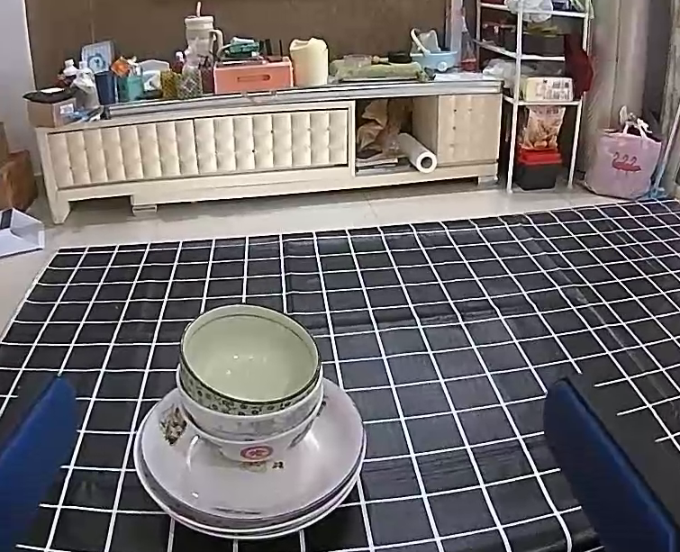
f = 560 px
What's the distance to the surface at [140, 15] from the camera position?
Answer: 1.879 metres
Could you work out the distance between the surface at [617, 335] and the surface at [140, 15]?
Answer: 2.013 metres
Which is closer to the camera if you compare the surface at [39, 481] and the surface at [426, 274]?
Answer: the surface at [39, 481]
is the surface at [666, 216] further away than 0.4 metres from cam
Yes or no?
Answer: yes
